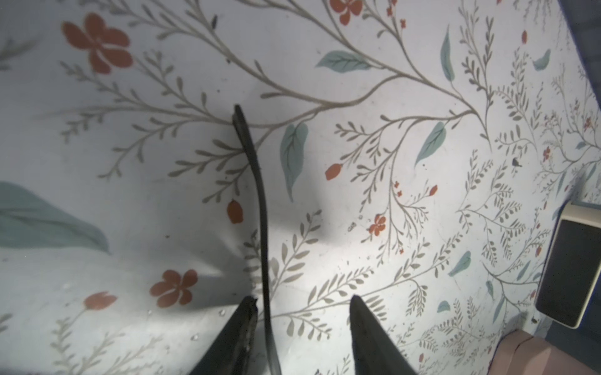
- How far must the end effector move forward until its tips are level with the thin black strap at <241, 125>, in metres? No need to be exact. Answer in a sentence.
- The fingertips would draw level with the thin black strap at <241, 125> after a forward move of 0.02 m.
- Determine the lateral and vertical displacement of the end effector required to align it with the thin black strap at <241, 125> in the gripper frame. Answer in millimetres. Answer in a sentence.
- The alignment correction needed for the thin black strap at <241, 125> in the end effector's frame is 23 mm to the left and 71 mm up.
